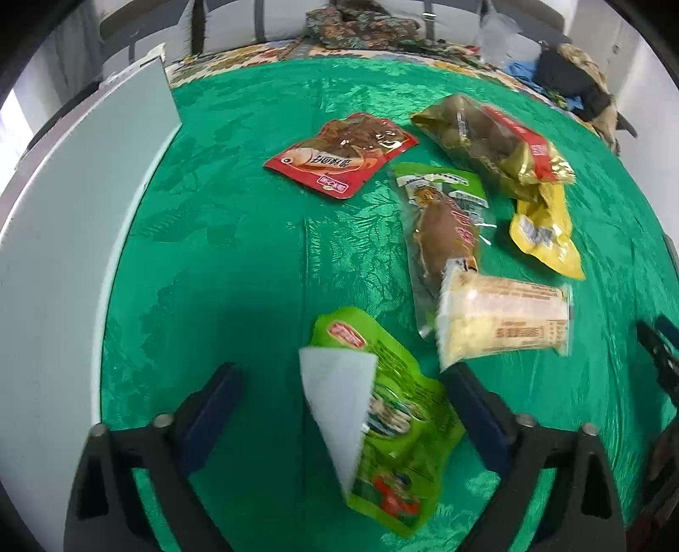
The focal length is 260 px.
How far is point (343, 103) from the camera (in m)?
0.217
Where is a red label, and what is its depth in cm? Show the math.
Pixel: (343, 332)
Edge pixels: (331, 324), (363, 347)
Apparent size = √((363 − 331)² + (347 − 324)²) = 39 px
True size ≈ 1.7 cm
Distance from the camera = focal length × true size / apparent size = 260 × 1.7 / 39 = 11.3 cm
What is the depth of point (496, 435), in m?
0.061
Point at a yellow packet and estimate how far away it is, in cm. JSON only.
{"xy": [541, 229], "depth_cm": 13.4}
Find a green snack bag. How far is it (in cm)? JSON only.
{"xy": [411, 430], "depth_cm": 9.5}
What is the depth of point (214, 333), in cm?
11.9
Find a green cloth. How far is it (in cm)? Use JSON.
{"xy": [234, 257], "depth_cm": 13.7}
